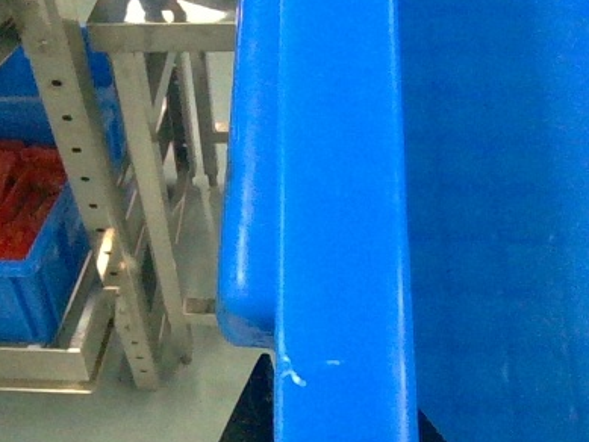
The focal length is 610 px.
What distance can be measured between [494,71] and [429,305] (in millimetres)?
108

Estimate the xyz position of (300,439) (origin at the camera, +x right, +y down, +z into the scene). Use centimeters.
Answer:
(0.1, 2.3, 6.3)

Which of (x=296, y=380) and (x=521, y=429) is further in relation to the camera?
(x=521, y=429)

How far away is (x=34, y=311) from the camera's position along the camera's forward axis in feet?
2.792

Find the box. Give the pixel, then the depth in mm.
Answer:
(542, 205), 249 mm

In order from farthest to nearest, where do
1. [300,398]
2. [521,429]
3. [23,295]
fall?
[23,295], [521,429], [300,398]

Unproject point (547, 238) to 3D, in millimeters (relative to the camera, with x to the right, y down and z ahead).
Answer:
(98, 7, 245)

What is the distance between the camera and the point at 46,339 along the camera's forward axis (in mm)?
877

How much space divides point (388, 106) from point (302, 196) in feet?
0.049

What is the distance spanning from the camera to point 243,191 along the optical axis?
0.251ft

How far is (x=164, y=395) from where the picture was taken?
119.4 centimetres

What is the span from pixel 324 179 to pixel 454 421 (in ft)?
0.574

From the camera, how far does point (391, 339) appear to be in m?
0.066

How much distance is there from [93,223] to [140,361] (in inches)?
13.91

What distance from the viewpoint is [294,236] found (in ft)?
0.225

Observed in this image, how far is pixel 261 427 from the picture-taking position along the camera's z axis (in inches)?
2.83

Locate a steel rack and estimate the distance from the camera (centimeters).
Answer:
[82, 147], 77.0 centimeters

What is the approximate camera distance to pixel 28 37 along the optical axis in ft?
2.146

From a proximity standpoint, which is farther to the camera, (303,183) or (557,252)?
(557,252)
